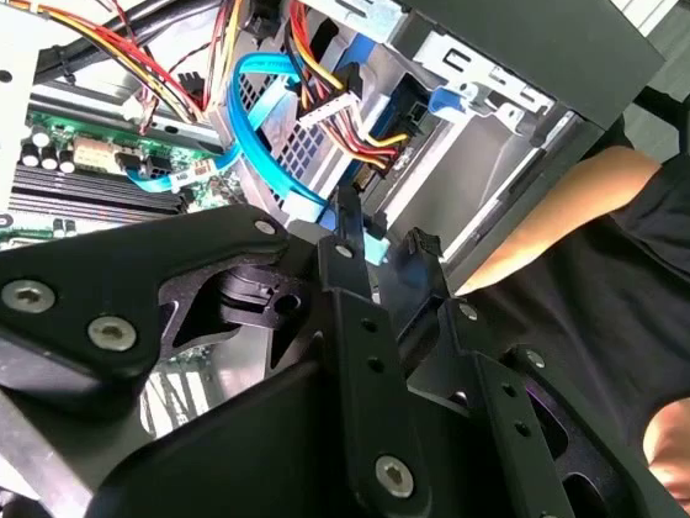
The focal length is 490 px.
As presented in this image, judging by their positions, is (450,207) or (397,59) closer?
(397,59)

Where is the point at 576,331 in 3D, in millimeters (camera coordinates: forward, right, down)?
(720, 344, 107)

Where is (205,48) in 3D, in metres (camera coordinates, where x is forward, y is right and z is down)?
(0.285, -0.081, -0.122)

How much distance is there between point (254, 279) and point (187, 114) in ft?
0.52

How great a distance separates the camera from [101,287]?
7.3cm

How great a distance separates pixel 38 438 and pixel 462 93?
18.0 cm

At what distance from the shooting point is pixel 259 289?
0.11 metres

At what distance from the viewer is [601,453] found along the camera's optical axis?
0.09 meters

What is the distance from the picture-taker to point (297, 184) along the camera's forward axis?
0.15m

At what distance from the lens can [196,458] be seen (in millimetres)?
61

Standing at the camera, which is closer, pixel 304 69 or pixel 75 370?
pixel 75 370

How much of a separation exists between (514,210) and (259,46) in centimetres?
16.6

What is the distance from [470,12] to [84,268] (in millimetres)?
134

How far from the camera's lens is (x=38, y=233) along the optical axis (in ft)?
1.05

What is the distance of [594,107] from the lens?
0.21 m

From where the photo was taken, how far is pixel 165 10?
21.4 centimetres

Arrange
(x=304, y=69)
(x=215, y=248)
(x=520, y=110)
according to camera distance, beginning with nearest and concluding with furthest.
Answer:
(x=215, y=248)
(x=304, y=69)
(x=520, y=110)

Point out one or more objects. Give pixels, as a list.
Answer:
- blue rail [373,239]
